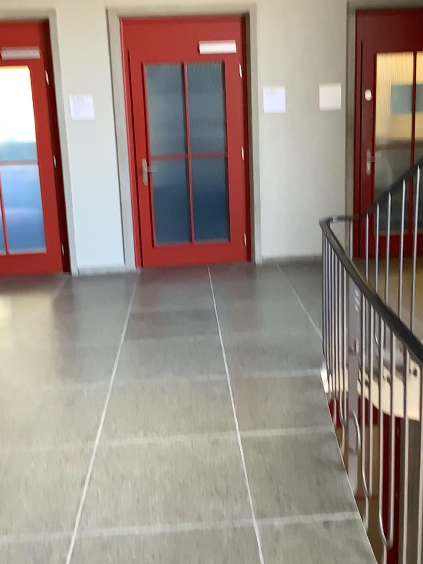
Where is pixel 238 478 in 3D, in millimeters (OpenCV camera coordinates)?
(117, 843, 2865)

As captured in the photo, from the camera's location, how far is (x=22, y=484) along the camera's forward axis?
2.87 meters

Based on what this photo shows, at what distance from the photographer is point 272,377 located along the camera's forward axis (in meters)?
3.88

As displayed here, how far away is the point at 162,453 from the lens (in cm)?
308

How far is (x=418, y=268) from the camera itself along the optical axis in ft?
10.4

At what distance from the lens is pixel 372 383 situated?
92.8 inches

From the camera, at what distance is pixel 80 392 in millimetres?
3734

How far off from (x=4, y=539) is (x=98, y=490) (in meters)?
0.42

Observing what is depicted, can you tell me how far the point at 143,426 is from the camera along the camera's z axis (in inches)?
131

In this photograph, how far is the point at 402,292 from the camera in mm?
3306

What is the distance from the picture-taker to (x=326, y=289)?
3.67 metres

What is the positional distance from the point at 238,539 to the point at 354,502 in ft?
1.56

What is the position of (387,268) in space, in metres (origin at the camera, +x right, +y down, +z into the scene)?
(0.94, -0.07, 3.47)

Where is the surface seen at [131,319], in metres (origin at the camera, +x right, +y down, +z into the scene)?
(-0.60, 0.29, 4.98)
